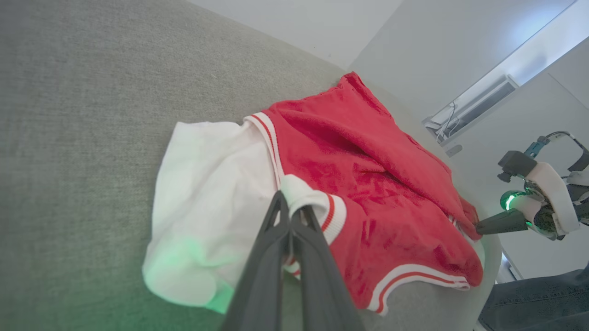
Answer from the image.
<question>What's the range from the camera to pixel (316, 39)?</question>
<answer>~0.545 metres.</answer>
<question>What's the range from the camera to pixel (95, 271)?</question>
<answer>~0.088 metres.</answer>
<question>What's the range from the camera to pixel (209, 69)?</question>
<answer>~0.193 metres.</answer>
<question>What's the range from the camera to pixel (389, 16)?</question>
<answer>~0.585 metres.</answer>
